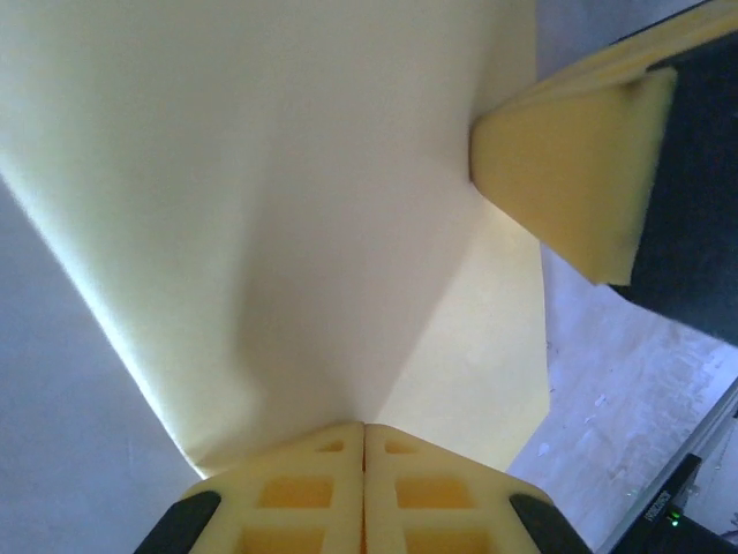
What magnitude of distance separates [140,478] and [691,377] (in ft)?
1.20

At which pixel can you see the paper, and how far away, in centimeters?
(265, 208), 6.8 centimeters

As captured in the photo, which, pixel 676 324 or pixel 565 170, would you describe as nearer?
pixel 565 170

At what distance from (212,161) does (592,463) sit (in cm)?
23.6

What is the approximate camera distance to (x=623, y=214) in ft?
0.23

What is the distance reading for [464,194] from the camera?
0.319ft

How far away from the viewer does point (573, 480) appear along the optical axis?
0.696ft

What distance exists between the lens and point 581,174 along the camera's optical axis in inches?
2.84

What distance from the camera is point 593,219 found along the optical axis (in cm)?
7.3

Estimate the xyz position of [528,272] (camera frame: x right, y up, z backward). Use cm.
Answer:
(4.6, 0.2, -12.5)

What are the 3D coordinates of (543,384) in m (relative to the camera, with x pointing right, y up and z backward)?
(0.062, -0.036, -0.155)

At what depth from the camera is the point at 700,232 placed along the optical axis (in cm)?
6.6

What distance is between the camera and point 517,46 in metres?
0.09

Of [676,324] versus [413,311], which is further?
[676,324]

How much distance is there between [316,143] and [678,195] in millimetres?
54

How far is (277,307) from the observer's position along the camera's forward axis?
75mm

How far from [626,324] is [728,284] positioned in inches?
5.47

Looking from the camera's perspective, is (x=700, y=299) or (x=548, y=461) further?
(x=548, y=461)
